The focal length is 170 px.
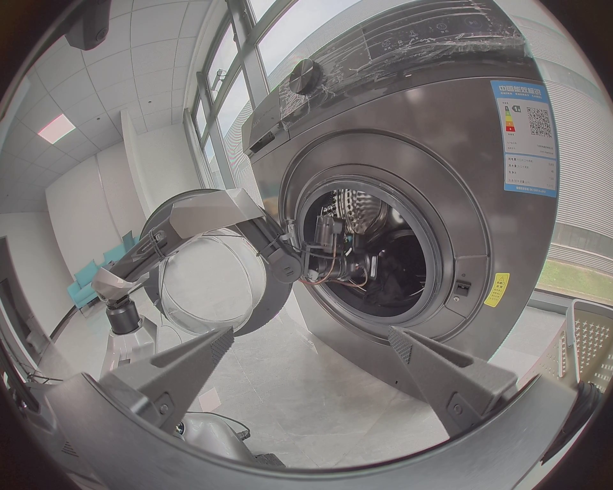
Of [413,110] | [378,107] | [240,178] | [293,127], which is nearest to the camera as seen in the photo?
[413,110]

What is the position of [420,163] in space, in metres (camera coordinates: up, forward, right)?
(0.095, 0.158, 0.133)

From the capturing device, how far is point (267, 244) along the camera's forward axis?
28.2 cm

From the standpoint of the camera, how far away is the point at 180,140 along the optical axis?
2.806 metres

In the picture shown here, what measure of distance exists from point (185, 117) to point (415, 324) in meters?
4.813

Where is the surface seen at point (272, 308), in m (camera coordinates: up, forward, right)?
(-0.196, 0.490, -0.103)

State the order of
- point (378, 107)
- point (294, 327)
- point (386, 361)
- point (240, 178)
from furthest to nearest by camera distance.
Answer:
point (240, 178)
point (294, 327)
point (386, 361)
point (378, 107)

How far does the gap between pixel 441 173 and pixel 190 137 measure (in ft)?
14.548

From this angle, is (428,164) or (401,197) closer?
(428,164)

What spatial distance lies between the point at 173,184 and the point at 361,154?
13.409 feet

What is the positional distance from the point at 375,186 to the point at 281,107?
22.8cm

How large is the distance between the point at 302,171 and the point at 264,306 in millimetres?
394

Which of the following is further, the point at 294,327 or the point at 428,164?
the point at 294,327

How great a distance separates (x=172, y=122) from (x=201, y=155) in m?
1.205

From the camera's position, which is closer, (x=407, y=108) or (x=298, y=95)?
(x=407, y=108)

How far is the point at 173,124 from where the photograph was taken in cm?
256.7

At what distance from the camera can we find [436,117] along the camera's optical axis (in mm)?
117

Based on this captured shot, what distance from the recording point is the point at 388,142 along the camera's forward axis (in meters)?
0.172

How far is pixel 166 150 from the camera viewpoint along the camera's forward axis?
8.347 feet

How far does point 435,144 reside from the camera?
13.2cm

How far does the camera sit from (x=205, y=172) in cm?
320.8

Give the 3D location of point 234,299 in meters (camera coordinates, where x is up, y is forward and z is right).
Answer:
(-0.136, 0.382, -0.177)

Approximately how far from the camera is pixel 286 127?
0.884 feet
